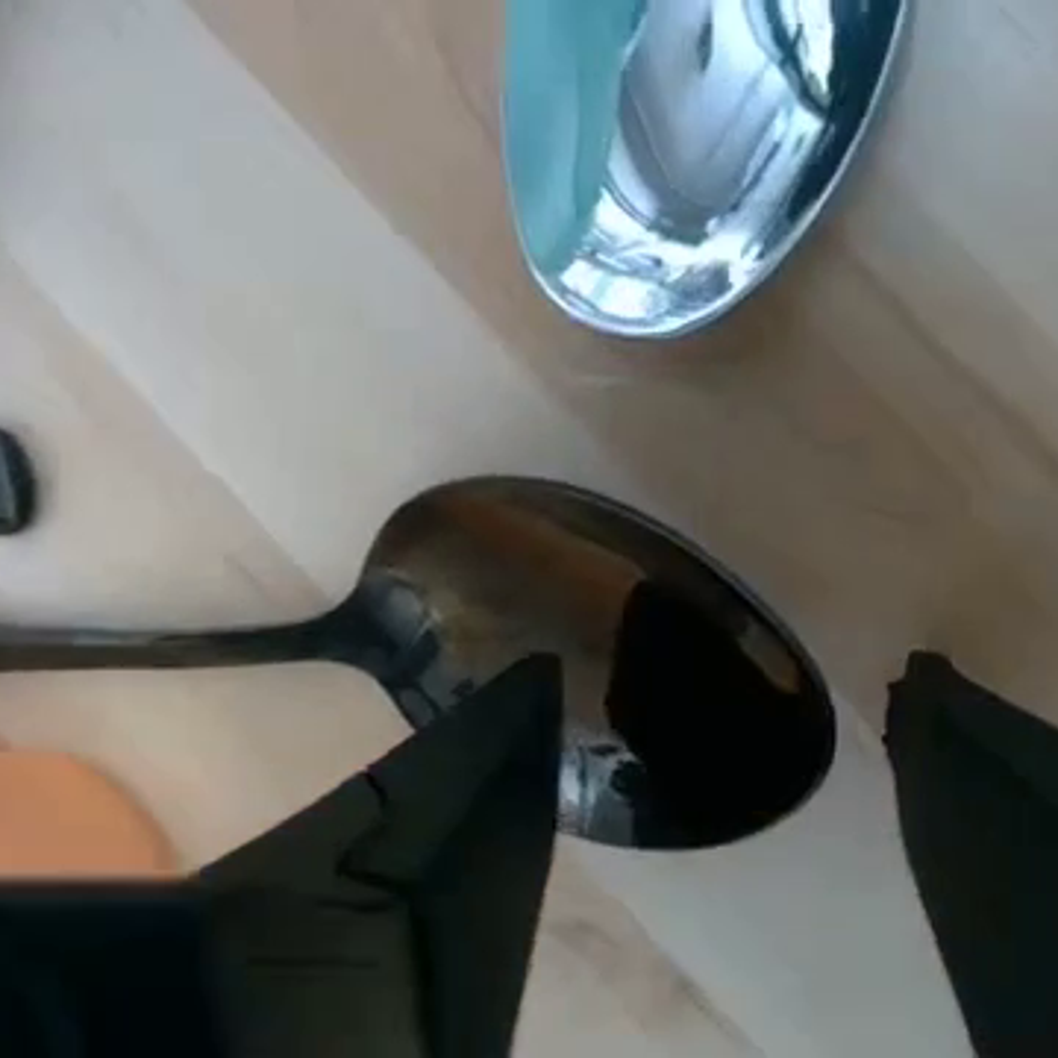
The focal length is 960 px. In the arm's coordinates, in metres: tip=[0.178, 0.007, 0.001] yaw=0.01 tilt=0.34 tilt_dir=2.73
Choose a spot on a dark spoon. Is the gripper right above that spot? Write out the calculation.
Dark spoon: pixel (624, 692)
Where the gripper would land: (726, 696)
Offset right in the image: about -0.010 m
Offset up in the image: about 0.002 m
Image right, in the arm's axes = (cos(yaw), sin(yaw)) = (cos(0.01), sin(0.01)) = (1.000, 0.010)
Image up, in the arm's axes = (-sin(yaw), cos(yaw)) = (-0.010, 1.000)
Move = offset right * image right + offset up * image up = -0.010 * (1.000, 0.010) + 0.002 * (-0.010, 1.000) = (-0.010, 0.002) m
Target = tip + move = (0.178, 0.007) + (-0.010, 0.002) = (0.168, 0.009) m
Distance to move = sqrt((-0.010)^2 + 0.002^2) = 0.010 m
Lined up (within 0.02 m)? 0.010 < 0.02, so yes
